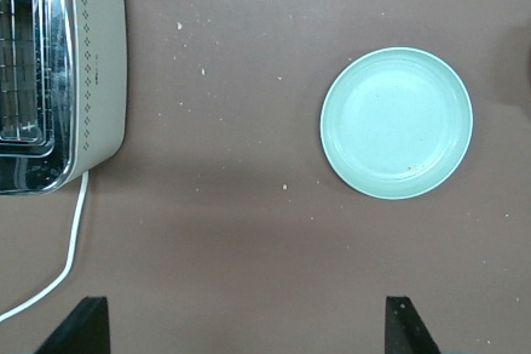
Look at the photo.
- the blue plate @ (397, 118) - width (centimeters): 19.6
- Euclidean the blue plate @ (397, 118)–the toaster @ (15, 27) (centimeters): 45.0
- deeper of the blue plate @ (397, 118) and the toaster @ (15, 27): blue plate
